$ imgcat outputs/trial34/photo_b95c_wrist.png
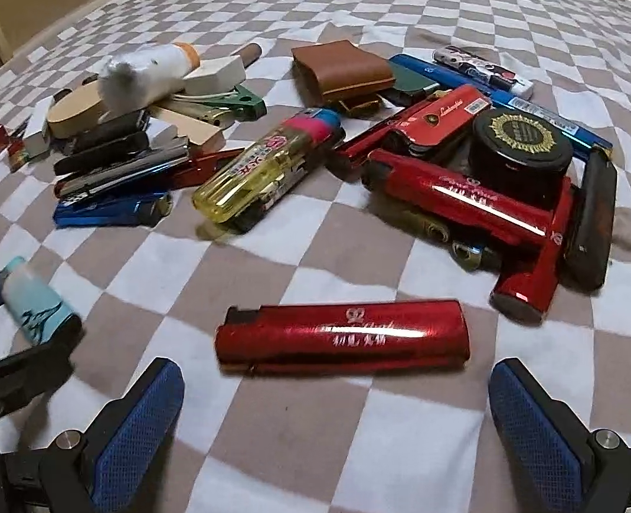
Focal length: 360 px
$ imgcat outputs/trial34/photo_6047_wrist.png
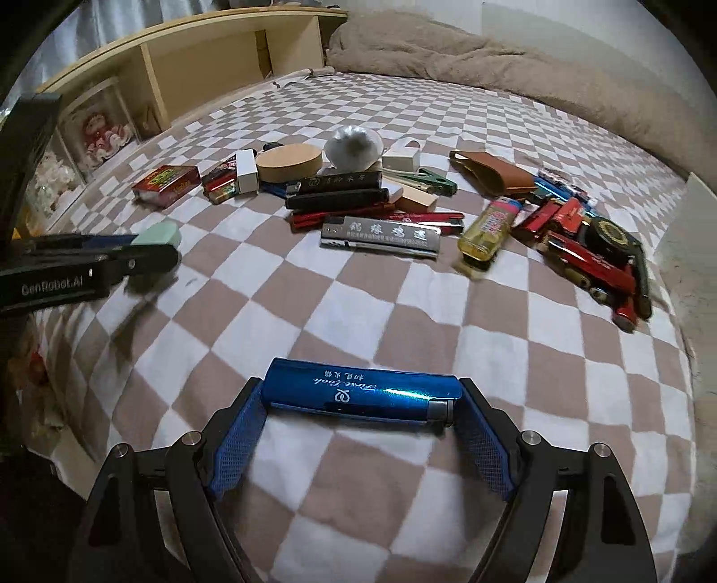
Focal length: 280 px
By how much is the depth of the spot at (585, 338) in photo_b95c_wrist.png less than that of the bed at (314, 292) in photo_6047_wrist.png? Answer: 2.1 in.
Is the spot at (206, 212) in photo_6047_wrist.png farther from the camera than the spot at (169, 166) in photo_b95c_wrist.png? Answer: Yes.
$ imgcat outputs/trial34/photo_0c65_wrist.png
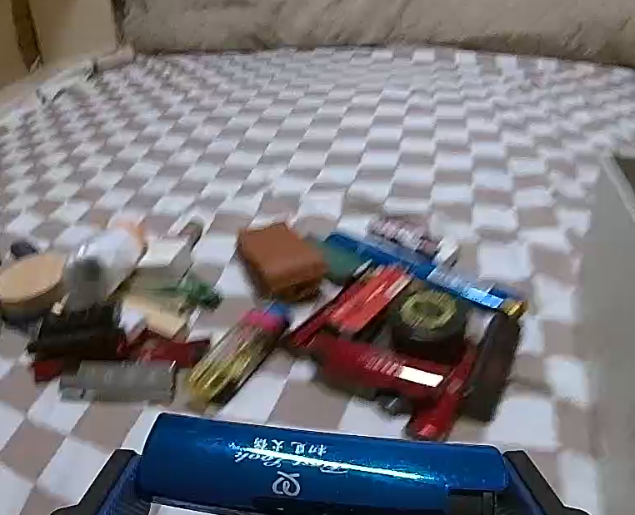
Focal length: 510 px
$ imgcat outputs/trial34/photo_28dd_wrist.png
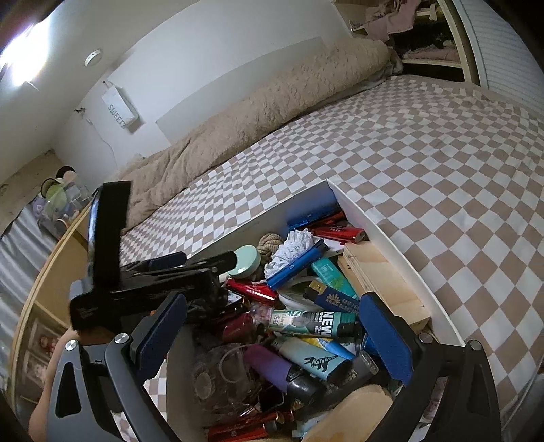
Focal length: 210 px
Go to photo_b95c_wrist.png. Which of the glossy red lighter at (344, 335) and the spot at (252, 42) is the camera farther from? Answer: The spot at (252, 42).
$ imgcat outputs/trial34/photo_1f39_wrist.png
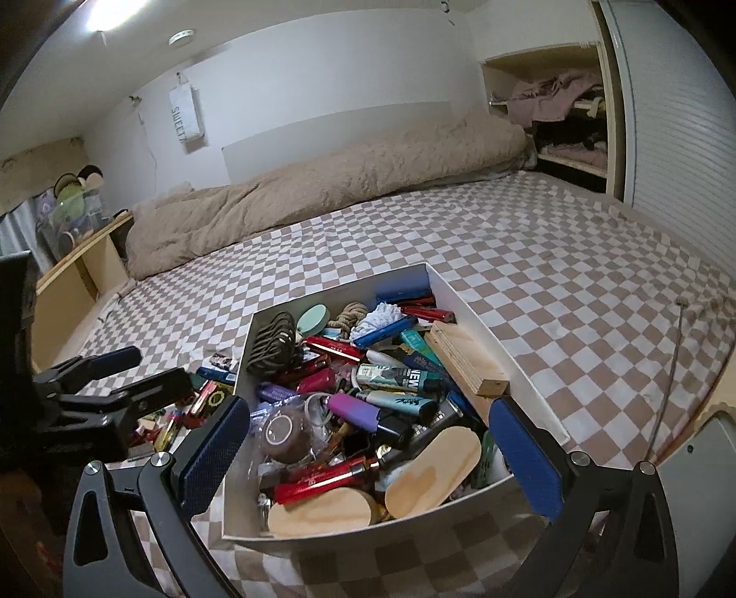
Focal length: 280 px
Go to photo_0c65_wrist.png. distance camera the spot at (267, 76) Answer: 34.5 in.
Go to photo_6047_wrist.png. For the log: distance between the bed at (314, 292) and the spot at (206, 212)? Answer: 5.9 in.
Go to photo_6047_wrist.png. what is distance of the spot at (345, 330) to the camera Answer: 5.4 in.
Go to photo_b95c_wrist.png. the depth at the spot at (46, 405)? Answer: 4.2 in.
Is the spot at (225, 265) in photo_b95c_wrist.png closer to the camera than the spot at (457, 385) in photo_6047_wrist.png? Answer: No.
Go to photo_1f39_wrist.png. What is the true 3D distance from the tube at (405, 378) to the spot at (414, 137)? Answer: 45.3 in.
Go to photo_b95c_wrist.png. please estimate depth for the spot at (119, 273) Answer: 5.8 in.
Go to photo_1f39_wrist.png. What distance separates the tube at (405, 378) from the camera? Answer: 10.4 in.
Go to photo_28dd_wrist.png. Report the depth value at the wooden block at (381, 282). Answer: 6.6 in.
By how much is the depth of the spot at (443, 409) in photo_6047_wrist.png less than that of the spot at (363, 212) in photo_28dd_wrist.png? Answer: 4.0 in.
